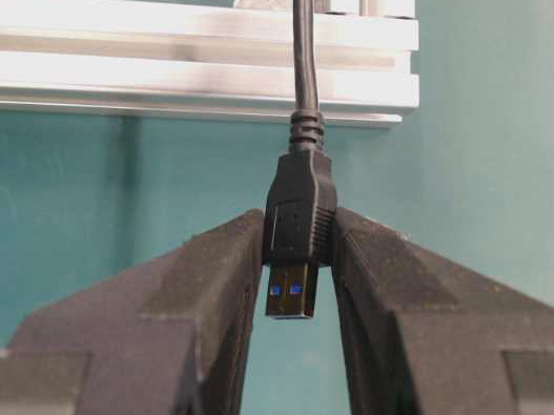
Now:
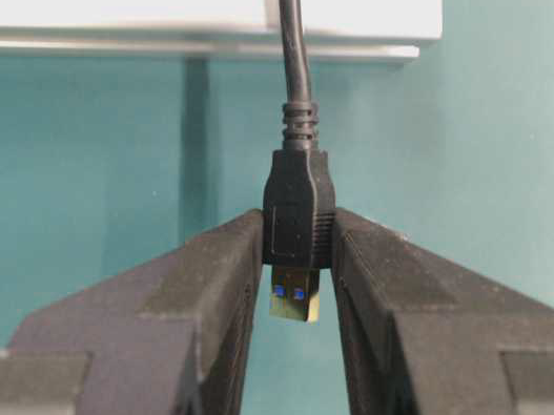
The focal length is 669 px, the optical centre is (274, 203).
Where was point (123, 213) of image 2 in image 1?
[150, 234]
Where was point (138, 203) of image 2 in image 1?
[163, 226]
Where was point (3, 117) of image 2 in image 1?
[57, 155]
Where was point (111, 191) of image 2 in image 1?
[142, 216]
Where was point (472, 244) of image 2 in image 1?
hidden
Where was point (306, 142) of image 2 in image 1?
moved
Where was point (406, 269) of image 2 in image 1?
on the gripper
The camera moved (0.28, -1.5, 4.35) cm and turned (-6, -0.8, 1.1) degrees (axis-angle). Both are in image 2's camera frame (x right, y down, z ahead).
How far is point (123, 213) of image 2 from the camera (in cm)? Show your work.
Match in image 1: (150, 234)
Lens distortion: small
Without the rotation = (150, 234) rotated by (6, 0.8, -1.1) degrees = (160, 166)
Parallax in y = 166 - 213 = -47 px
Pixels from centre = 166 - 203 = -37 px
Depth = (focal length * move down - pixels from centre * move ahead) / parallax = (669 * (-1.5) - (-37) * 4.35) / (-47) = (-1003.5 - (-160.95)) / (-47) = -842.55 / (-47) = 17.9 cm
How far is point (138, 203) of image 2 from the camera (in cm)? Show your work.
Match in image 1: (163, 226)
Lens distortion: small
Without the rotation = (163, 226) rotated by (6, 0.8, -1.1) degrees = (172, 158)
Parallax in y = 158 - 203 = -45 px
Pixels from centre = 158 - 203 = -45 px
Depth = (focal length * move down - pixels from centre * move ahead) / parallax = (669 * (-1.5) - (-45) * 4.35) / (-45) = (-1003.5 - (-195.75)) / (-45) = -807.75 / (-45) = 17.9 cm
